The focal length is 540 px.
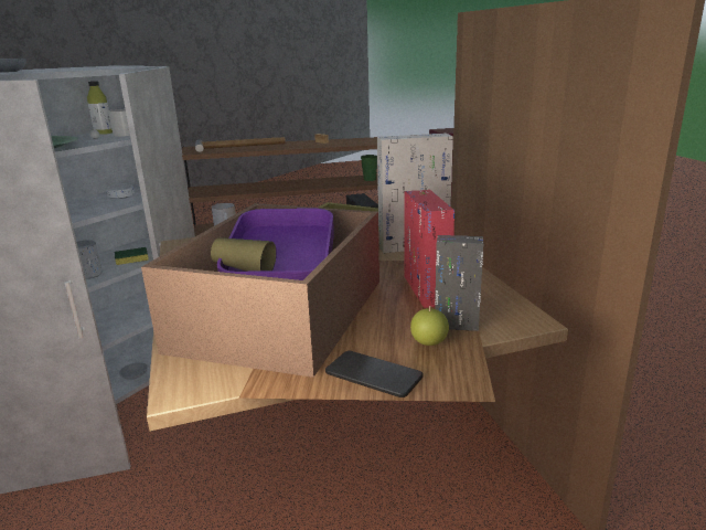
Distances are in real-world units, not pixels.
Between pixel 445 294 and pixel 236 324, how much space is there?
0.381 metres

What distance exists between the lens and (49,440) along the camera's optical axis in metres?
1.527

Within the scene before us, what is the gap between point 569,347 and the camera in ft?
4.237

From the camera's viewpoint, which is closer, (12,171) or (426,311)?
(426,311)

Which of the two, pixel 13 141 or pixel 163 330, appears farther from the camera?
pixel 13 141

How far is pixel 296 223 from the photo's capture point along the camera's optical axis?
1211 millimetres

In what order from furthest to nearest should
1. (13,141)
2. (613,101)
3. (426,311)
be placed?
(13,141), (613,101), (426,311)

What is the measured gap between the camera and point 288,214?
3.939 feet

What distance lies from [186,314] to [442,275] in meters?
0.457

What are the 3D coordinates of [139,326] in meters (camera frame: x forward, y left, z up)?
(1.949, 0.740, -0.213)

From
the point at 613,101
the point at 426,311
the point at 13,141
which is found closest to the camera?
the point at 426,311

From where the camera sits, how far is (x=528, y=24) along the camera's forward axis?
1275mm

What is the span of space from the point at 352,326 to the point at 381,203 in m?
0.438

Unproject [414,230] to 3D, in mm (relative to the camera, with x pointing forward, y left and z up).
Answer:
(1152, -131, 74)

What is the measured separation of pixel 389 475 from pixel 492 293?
0.668 meters

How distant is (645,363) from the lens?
6.512ft

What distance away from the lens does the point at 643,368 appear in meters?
1.959

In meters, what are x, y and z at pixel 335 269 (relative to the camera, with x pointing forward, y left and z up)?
(0.971, 0.030, -0.009)

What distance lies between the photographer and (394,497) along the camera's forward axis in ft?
4.791

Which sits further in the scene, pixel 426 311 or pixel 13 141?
pixel 13 141

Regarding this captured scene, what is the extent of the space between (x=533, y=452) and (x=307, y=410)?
73.6cm

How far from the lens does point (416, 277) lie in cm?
117.1

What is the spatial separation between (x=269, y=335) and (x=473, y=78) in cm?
104.5
